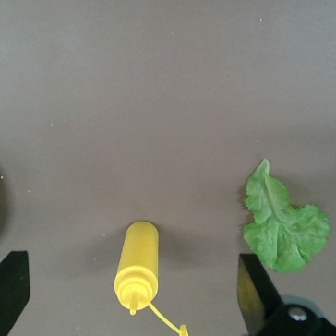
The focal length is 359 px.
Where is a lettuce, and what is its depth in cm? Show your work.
Position in the image: (283, 222)
Edges: (245, 194), (313, 255)
Size in the image = √((313 − 245)² + (255 − 194)²) = 91 px
Real size ≈ 13.6 cm
Distance = focal length × real size / size in the image = 359 × 13.6 / 91 = 53.7 cm
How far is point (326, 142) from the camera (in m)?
0.50
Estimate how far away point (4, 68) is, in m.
0.48
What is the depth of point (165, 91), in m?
0.49
